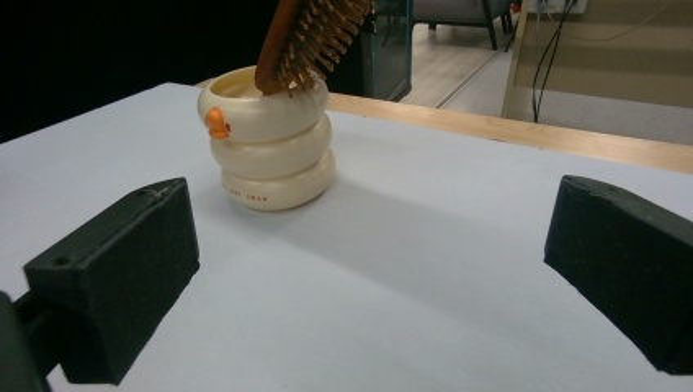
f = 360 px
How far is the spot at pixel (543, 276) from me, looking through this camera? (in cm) 22.6 cm
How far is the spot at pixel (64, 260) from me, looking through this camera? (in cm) 5.8 cm
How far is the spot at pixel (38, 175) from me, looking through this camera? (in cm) 39.1 cm
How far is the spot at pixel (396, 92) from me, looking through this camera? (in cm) 217.0 cm
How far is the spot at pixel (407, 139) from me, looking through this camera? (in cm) 38.9 cm
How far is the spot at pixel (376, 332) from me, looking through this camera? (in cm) 20.5 cm
